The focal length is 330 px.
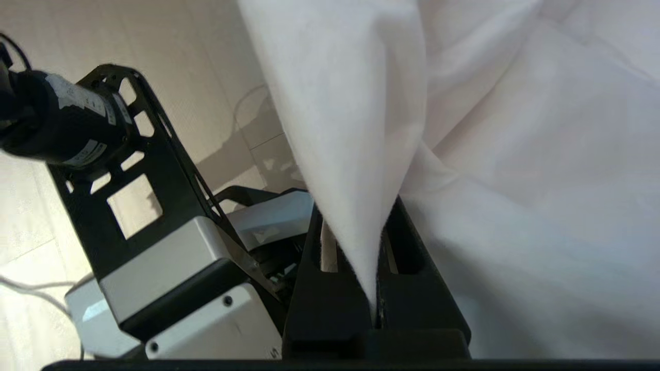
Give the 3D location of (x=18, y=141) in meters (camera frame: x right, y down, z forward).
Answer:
(-0.315, -0.045, 0.330)

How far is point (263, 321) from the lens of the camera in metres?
0.369

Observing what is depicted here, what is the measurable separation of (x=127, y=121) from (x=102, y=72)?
0.307ft

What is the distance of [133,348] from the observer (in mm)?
391

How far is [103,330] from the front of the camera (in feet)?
1.354

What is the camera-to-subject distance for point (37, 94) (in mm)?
329

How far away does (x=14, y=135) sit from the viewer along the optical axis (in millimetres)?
324

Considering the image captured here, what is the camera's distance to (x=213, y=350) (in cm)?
35.9

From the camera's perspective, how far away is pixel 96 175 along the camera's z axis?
0.435 m

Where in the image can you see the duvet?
(351,103)

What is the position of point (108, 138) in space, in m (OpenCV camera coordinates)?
(-0.274, -0.059, 0.403)

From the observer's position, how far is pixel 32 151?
34.0 cm
